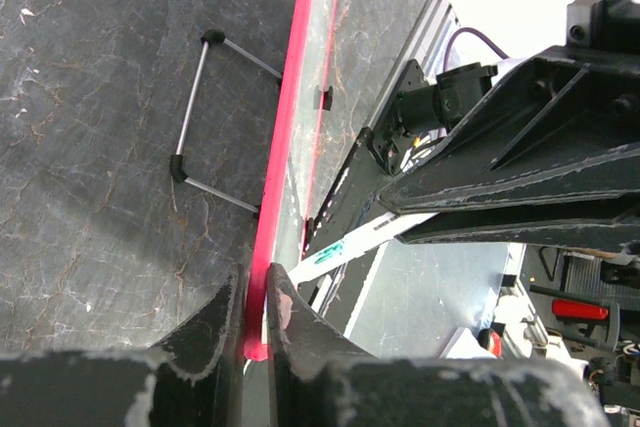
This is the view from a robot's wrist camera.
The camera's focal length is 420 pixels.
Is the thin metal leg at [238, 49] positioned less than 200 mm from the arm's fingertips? No.
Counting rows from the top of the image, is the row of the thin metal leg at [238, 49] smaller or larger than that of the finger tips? Smaller.
